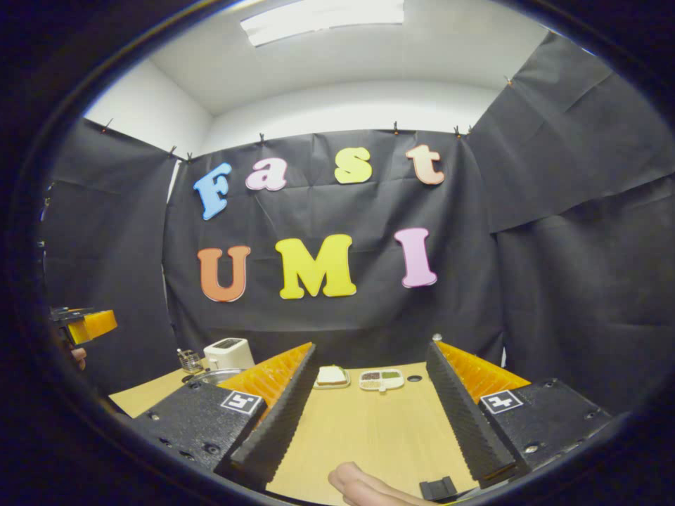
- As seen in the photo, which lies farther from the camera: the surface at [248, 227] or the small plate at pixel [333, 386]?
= surface at [248, 227]
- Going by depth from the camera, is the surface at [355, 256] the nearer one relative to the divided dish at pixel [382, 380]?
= nope
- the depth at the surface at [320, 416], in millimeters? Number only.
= 491
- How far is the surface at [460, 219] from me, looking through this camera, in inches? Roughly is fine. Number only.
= 41
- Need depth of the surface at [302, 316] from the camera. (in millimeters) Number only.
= 1025
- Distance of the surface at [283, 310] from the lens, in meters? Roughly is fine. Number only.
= 1.03
